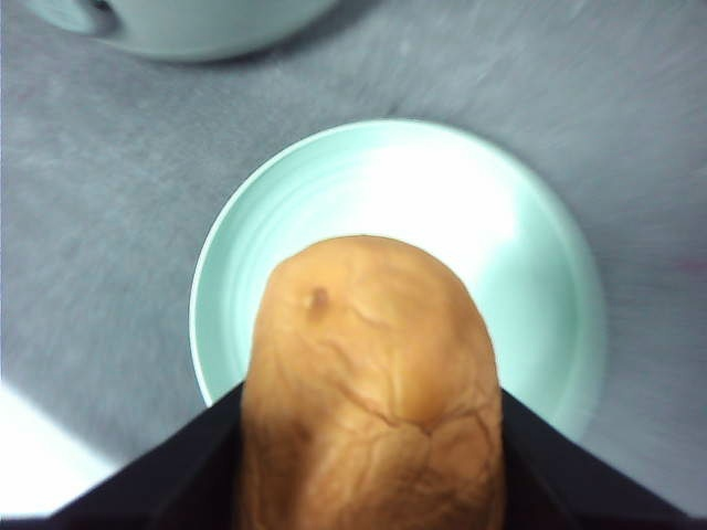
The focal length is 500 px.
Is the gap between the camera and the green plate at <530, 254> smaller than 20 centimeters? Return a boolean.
false
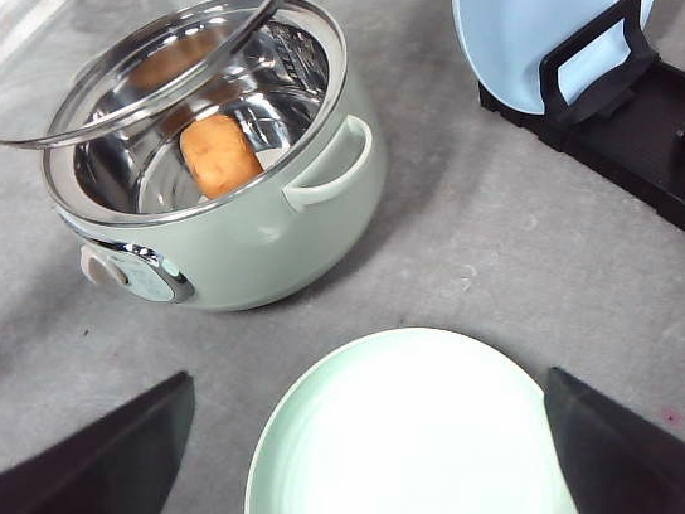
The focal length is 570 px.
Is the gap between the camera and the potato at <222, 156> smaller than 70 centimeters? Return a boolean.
true
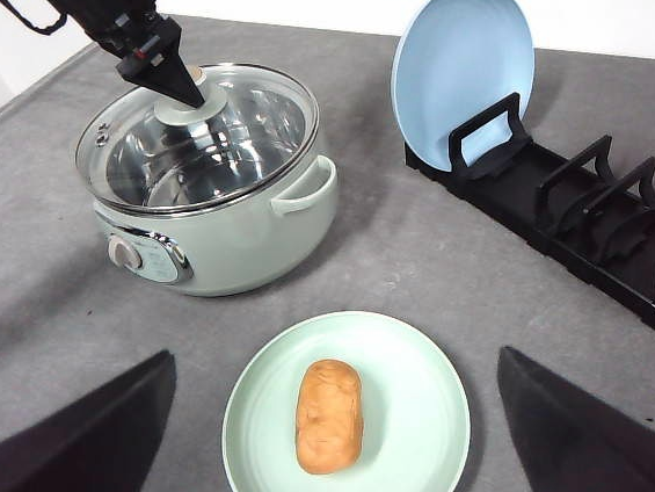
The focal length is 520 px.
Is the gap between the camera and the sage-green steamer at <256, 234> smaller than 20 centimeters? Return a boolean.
false
